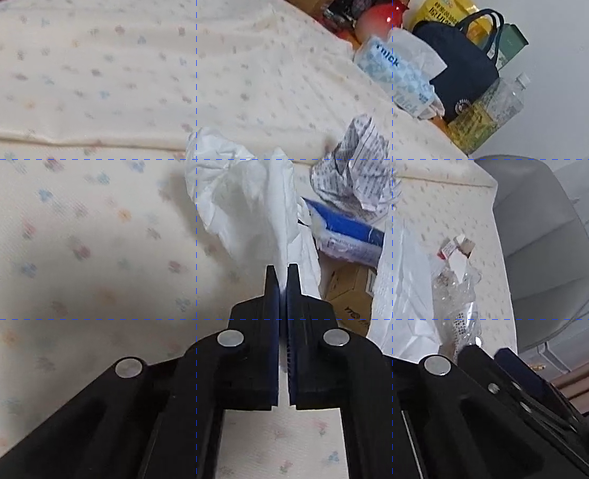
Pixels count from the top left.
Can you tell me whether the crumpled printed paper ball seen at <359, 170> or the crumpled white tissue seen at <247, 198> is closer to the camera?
The crumpled white tissue
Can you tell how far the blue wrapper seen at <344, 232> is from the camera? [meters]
0.178 metres
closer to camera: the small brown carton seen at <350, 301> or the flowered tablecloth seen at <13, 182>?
The flowered tablecloth
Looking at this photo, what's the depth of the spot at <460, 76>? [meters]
0.594 metres
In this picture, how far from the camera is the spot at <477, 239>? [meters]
0.417 metres
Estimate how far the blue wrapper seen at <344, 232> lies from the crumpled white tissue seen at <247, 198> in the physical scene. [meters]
0.067 metres
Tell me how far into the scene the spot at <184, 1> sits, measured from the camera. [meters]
0.289 metres
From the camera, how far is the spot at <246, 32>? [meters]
0.295 metres
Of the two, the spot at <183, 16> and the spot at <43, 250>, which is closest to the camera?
The spot at <43, 250>
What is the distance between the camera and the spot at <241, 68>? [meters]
0.267 metres
